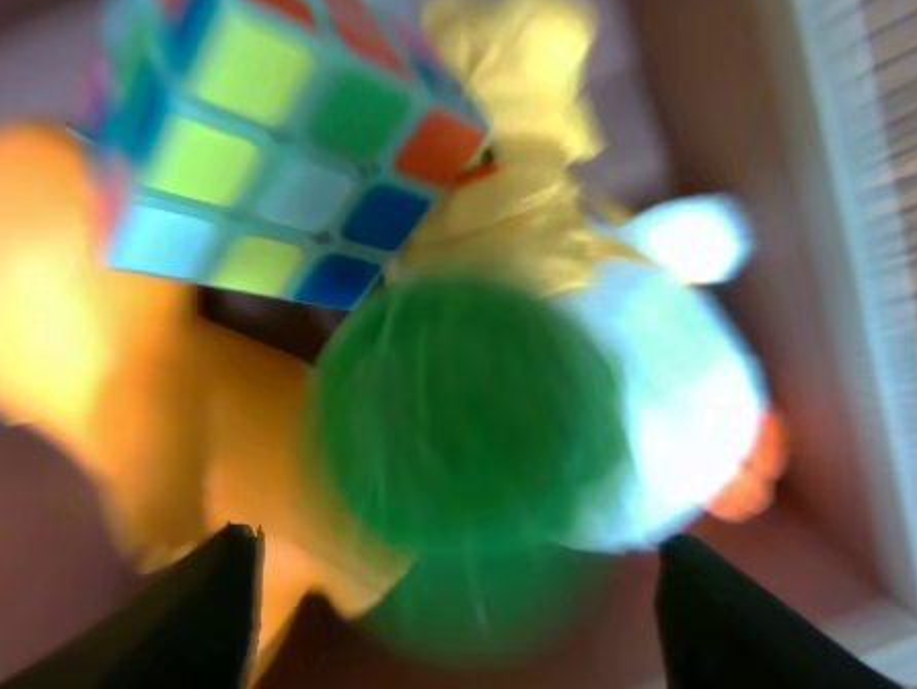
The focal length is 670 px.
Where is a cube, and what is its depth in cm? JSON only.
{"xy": [284, 126], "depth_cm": 11.4}
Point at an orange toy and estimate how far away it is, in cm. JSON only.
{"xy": [75, 342], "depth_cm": 13.9}
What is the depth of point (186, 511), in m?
0.14
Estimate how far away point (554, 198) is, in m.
0.14
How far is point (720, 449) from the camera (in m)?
0.14
